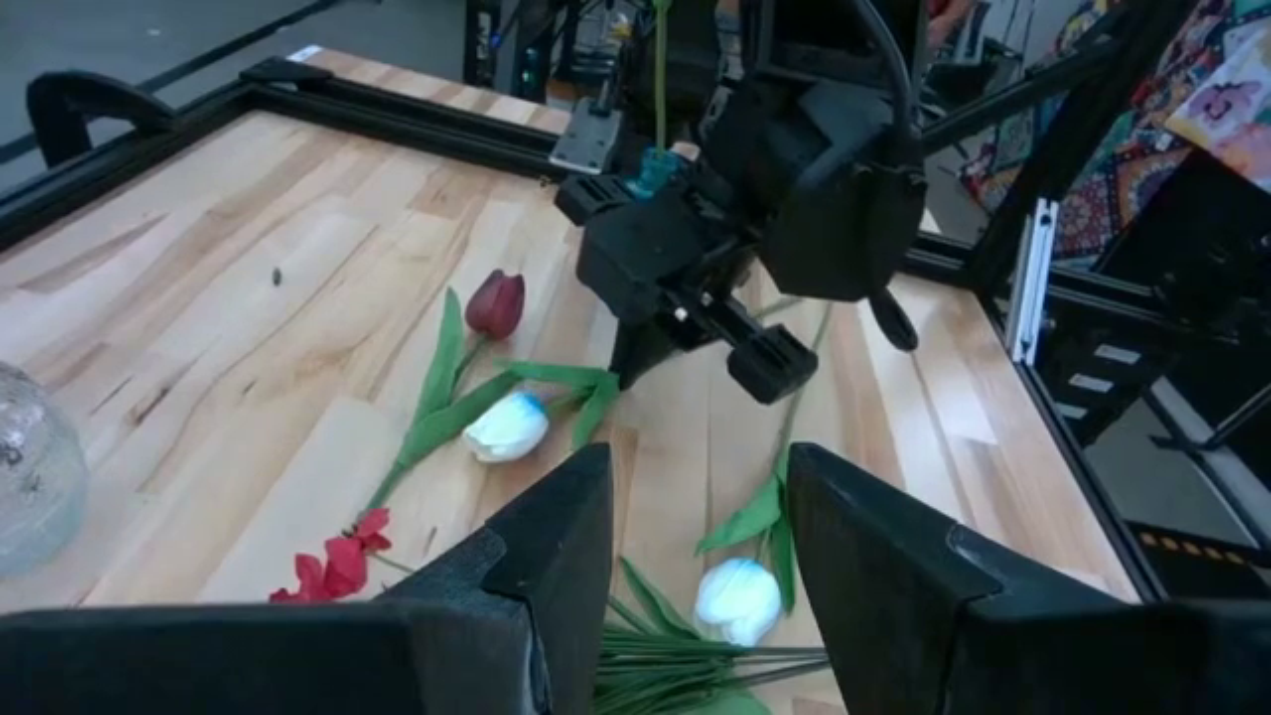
Were this image turned on its side clockwise, would the white tulip @ column 739, row 592 be shown above or below the maroon tulip @ column 497, row 306?
below
If pixels are streamed from the bottom row upward, does the white tulip @ column 739, row 592 arrive before the maroon tulip @ column 497, row 306?
yes
Which appears later when sweeping across the photo from right to left, the maroon tulip @ column 497, row 306 or the white tulip @ column 739, row 592?
the maroon tulip
